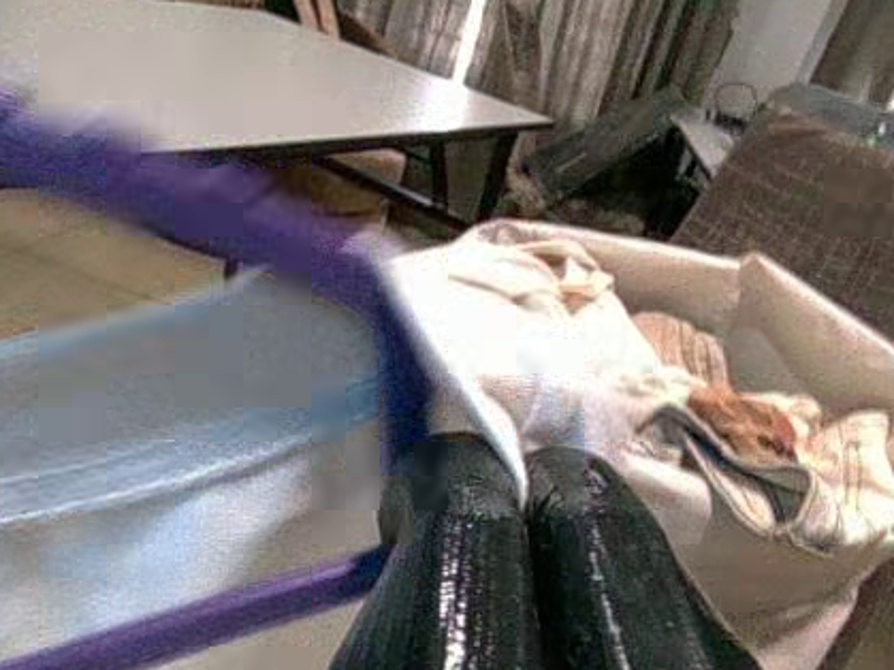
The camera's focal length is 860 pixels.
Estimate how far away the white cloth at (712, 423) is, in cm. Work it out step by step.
Actual size ≈ 41.0 cm
Opposite edges: (474, 230), (882, 560)
Size in pixels = √((882 − 474)² + (560 − 230)²) = 525 px
Depth = focal length × actual size / size in pixels = 860 × 41.0 / 525 = 67.2 cm
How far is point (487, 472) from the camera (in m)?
0.08
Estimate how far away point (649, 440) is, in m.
0.55
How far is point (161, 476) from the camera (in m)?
0.13
